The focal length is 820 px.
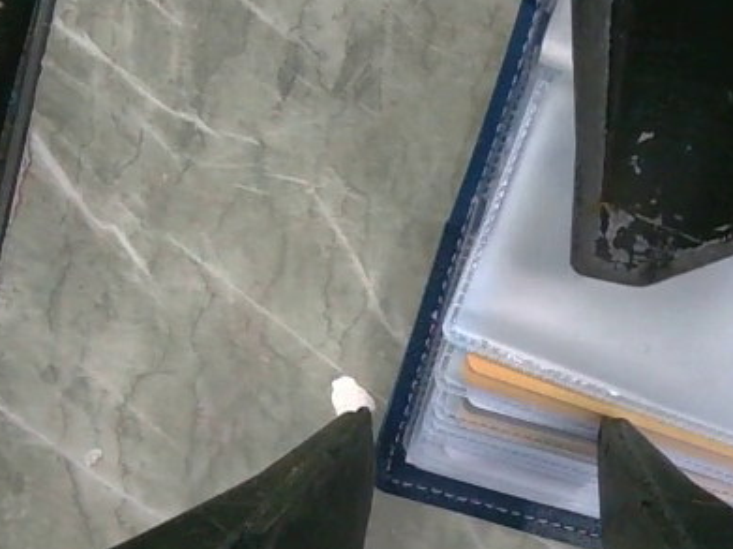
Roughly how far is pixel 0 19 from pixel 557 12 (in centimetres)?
10.0

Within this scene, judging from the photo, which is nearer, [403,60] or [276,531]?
[276,531]

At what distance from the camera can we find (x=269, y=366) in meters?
0.17

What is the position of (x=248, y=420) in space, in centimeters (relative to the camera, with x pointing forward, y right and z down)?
(17.5, -2.4, 3.1)

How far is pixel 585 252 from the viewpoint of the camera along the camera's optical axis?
116mm

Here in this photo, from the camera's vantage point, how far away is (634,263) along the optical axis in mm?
114

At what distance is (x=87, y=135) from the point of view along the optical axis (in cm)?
16.6

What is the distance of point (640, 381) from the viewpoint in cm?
13.9

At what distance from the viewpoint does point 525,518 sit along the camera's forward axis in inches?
6.82

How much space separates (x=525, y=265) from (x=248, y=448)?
0.249ft

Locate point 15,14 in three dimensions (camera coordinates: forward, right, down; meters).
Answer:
(0.162, -0.062, -0.046)

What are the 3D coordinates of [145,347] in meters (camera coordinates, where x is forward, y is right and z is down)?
(0.174, -0.044, 0.015)

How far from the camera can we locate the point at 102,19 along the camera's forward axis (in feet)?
0.53

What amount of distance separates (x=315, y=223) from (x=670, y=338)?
7.2 centimetres

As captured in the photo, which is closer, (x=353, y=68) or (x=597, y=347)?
(x=597, y=347)

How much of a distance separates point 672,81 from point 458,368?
0.219ft

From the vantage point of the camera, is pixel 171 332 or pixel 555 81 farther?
pixel 171 332

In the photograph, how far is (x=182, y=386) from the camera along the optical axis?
175 millimetres

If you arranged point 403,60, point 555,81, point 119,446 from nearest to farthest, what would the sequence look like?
point 555,81, point 403,60, point 119,446

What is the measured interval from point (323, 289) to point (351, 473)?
0.05 meters

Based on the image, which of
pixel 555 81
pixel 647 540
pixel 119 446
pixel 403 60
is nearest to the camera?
pixel 647 540

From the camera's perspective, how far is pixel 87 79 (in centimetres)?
16.4

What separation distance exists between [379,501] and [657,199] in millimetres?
100
